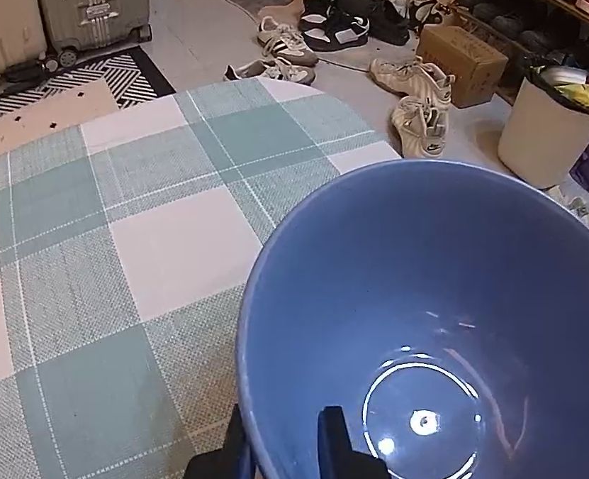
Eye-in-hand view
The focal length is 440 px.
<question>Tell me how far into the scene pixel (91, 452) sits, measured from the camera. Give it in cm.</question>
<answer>18.5 centimetres.</answer>
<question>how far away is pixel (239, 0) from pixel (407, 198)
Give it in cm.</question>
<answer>227.9 centimetres.</answer>
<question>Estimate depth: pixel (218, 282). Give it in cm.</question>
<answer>25.9 centimetres.</answer>
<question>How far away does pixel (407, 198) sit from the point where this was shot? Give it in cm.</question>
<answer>19.1 centimetres.</answer>
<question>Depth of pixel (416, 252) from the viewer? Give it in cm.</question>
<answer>20.2 centimetres.</answer>
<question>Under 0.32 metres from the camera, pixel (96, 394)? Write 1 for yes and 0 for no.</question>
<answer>1</answer>
